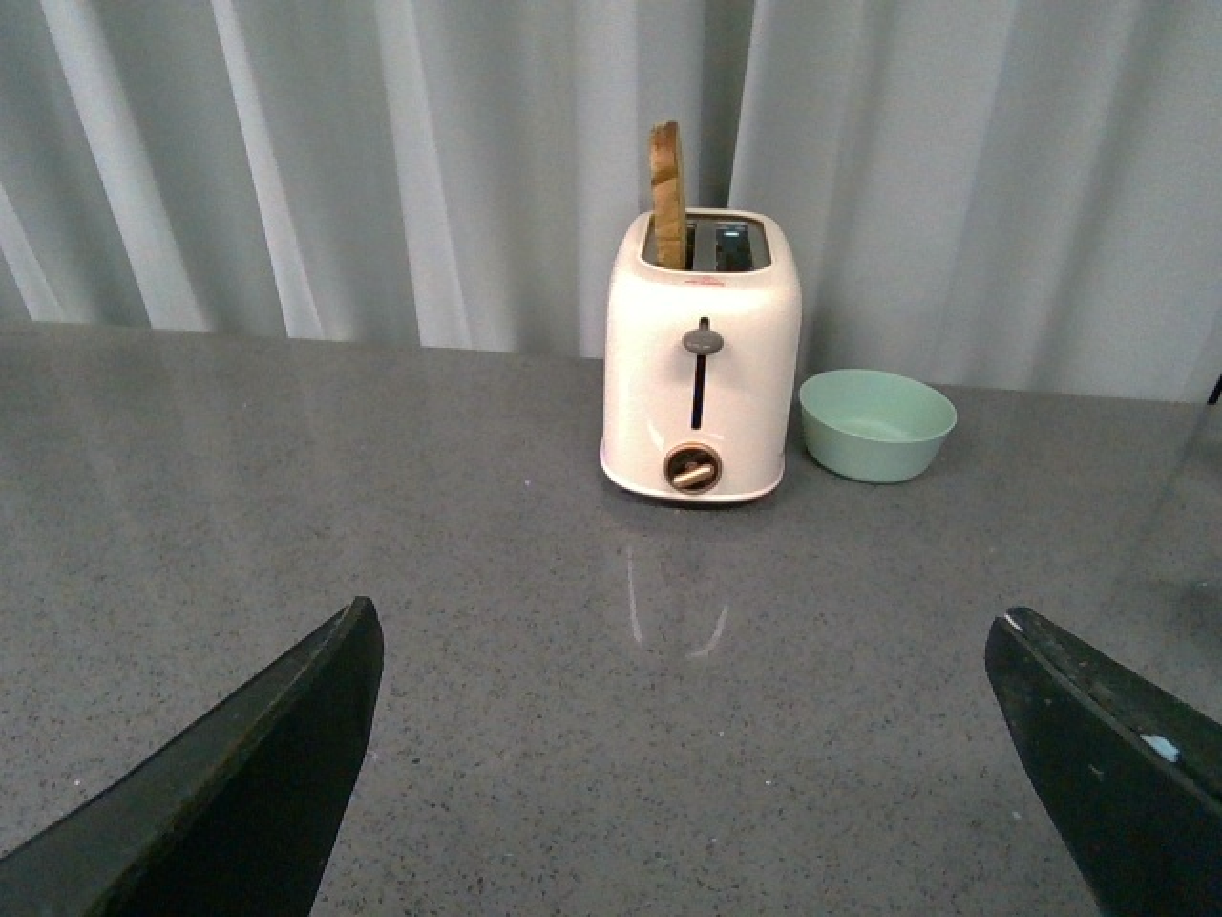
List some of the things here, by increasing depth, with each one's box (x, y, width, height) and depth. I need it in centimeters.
cream toaster: [600, 208, 202, 294], 46.9 cm
bread slice: [649, 120, 38, 149], 49.6 cm
white curtain: [0, 0, 1222, 401], 64.7 cm
mint green bowl: [798, 369, 159, 114], 65.6 cm

